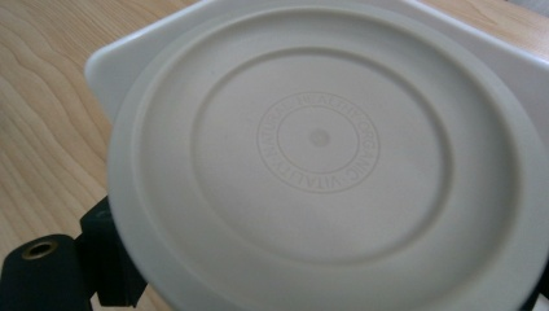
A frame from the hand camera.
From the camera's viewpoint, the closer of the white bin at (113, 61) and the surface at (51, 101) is the white bin at (113, 61).
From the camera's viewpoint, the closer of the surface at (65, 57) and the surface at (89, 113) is the surface at (89, 113).
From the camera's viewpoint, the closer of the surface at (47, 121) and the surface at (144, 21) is the surface at (47, 121).
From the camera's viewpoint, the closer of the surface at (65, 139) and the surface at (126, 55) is the surface at (126, 55).
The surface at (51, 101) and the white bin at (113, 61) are 5.9 inches apart.
